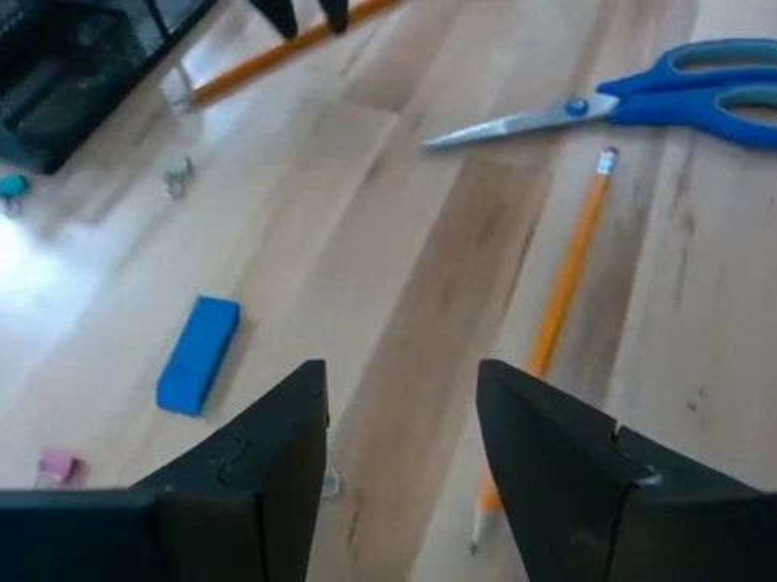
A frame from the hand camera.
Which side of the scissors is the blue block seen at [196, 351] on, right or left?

Left.

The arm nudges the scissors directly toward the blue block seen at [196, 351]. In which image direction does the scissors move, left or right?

Left.

